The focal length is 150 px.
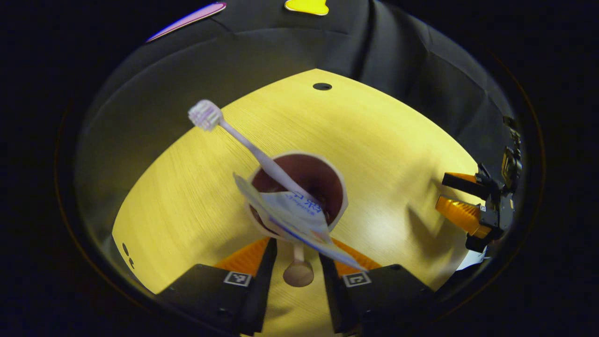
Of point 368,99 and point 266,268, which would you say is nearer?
point 266,268

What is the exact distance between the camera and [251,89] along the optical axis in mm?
305

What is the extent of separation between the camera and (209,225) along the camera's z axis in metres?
0.18

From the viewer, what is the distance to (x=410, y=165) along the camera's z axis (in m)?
0.22

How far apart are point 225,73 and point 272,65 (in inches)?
4.92

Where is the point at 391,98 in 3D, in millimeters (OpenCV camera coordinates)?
(261, -234, 316)

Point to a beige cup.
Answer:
[323,175]

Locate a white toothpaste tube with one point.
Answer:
(295, 215)

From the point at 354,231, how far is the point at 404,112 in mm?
352

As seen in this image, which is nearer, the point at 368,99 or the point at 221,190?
the point at 221,190

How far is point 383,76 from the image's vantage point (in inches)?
16.81

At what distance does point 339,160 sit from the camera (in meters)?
0.23

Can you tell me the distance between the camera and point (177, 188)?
21.1cm

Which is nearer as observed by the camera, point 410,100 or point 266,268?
point 266,268

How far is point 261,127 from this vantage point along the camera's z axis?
0.27 m

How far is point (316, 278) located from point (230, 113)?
38.3cm

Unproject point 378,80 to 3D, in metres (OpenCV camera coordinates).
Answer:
(0.340, -0.446, 0.458)

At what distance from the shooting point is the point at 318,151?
0.778 ft

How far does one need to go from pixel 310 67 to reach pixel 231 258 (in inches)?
21.24

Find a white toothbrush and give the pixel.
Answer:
[243, 140]
